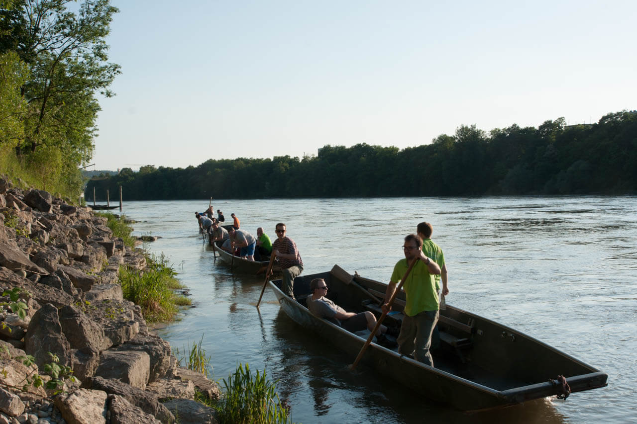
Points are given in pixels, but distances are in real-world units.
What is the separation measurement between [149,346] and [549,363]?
4.45 meters

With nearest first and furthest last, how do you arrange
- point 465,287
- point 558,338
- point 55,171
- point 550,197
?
1. point 558,338
2. point 465,287
3. point 55,171
4. point 550,197

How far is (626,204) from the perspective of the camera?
40.4m

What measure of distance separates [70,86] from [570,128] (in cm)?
6765

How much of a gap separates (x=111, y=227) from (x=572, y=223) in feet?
75.9

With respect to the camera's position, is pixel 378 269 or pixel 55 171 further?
pixel 55 171

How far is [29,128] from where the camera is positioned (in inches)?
820

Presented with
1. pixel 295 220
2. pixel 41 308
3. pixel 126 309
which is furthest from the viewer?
pixel 295 220

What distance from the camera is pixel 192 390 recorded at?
5.44 metres

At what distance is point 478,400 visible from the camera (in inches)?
213

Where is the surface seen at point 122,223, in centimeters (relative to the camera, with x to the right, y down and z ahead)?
(-944, 57, 2531)

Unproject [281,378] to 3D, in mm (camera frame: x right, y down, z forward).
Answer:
(-519, 2326, 7367)

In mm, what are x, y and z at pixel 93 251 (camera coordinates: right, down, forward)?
(-4143, 723, 9688)

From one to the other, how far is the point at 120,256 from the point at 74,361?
28.7 feet

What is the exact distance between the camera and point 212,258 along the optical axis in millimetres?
20922

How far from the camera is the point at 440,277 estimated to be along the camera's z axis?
6.55 meters

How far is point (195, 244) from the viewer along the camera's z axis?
26578 mm

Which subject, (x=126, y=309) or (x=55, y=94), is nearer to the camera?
(x=126, y=309)

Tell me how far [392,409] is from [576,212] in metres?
33.5

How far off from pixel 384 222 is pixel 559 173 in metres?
41.3

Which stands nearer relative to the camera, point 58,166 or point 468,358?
point 468,358

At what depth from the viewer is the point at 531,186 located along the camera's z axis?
6944 cm

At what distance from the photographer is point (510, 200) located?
56.9 m
